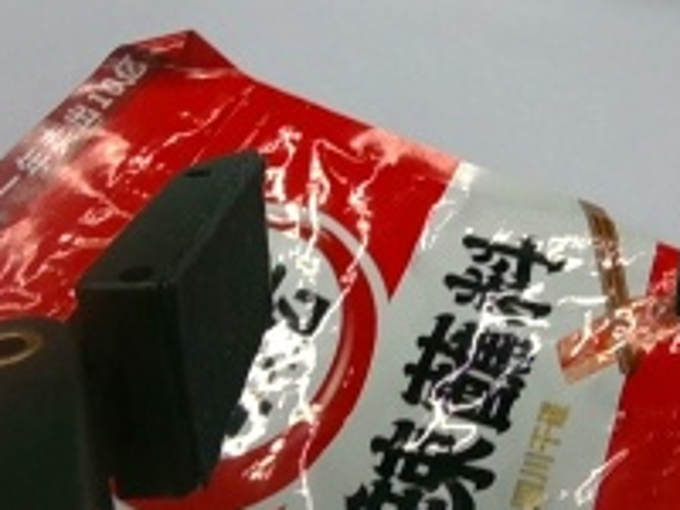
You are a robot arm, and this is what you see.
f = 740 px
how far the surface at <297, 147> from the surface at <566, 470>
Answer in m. 0.113 metres
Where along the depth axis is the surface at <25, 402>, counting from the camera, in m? 0.069 metres
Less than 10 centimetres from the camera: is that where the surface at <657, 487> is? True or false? false
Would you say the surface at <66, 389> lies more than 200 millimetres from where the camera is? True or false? false
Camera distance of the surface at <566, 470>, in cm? 14.4 centimetres
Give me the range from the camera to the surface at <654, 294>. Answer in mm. 169 millimetres
